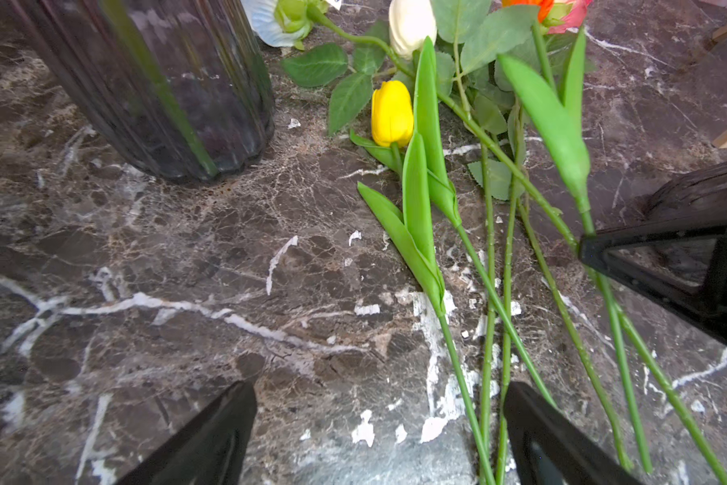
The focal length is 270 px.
Determine the displacement, expressed in the gripper frame, that brings the fingertips to the yellow tulip located at 391,117. Roughly is fine. right 10 mm, up 74 mm and forward 157 mm
